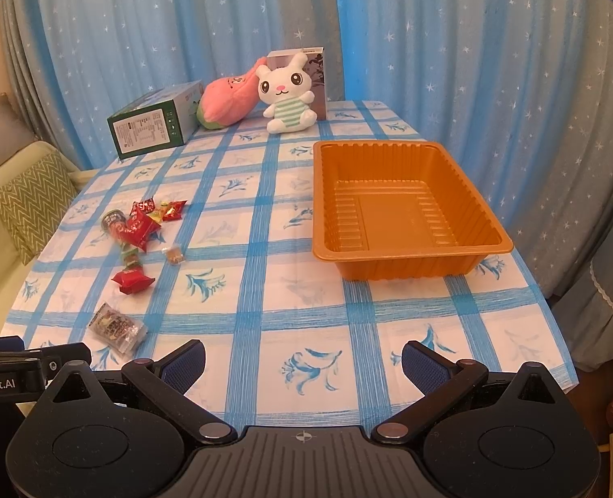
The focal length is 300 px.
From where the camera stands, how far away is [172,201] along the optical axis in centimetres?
47.7

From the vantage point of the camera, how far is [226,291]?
1.134ft

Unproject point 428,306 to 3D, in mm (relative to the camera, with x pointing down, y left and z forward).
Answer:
(61, -133, 308)

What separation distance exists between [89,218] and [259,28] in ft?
2.562

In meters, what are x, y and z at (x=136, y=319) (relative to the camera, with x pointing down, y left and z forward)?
(0.077, 0.192, 0.298)

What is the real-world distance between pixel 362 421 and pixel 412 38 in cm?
92.8

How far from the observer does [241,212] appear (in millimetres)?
461

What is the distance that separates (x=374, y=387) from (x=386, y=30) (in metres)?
0.936

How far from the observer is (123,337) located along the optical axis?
0.281 metres

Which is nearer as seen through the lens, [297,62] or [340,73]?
[297,62]

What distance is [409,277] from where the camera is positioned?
333mm

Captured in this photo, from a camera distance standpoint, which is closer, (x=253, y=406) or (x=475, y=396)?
(x=475, y=396)

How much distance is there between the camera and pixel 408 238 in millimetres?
391

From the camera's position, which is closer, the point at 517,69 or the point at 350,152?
the point at 350,152

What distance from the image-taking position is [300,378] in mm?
262

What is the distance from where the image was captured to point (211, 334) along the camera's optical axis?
0.303m

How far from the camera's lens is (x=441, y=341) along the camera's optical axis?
0.901 ft

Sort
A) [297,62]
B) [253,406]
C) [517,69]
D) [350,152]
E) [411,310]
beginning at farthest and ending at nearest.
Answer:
[517,69], [297,62], [350,152], [411,310], [253,406]

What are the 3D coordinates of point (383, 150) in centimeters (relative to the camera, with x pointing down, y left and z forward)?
(-16.5, -12.7, 47.5)

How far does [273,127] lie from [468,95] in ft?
1.970

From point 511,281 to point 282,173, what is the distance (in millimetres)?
411

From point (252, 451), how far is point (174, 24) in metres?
1.189

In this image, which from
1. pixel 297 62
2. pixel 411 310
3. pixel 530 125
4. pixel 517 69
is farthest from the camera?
pixel 530 125
